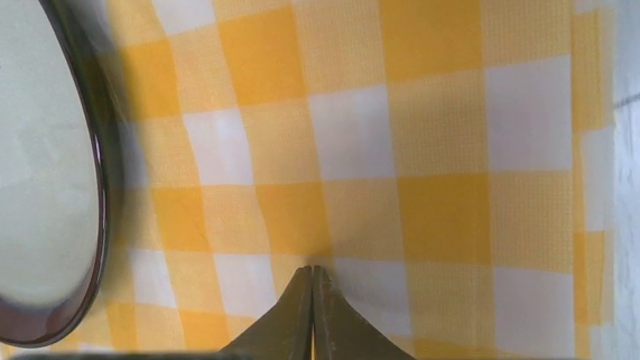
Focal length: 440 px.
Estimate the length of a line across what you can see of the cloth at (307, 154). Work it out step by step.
Actual span ~ 15.8 cm
Edges: (124, 154), (612, 154)
Span in pixels = 612 - 124 = 488 px
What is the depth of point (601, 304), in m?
0.12
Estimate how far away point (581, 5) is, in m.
0.10
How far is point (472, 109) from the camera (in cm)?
11.5
